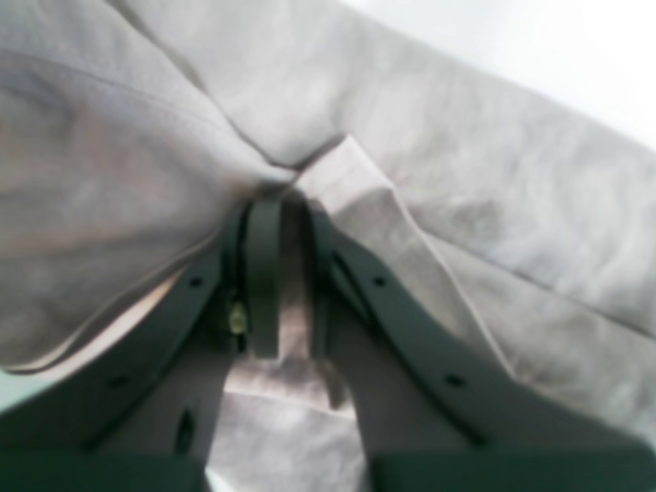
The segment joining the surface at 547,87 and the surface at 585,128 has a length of 21 mm.
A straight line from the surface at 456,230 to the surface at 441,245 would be 8 mm long.
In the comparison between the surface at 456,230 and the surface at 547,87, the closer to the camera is the surface at 547,87.
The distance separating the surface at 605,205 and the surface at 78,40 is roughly 216 mm.
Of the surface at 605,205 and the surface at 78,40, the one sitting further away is the surface at 605,205.
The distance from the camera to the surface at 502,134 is 151 mm.
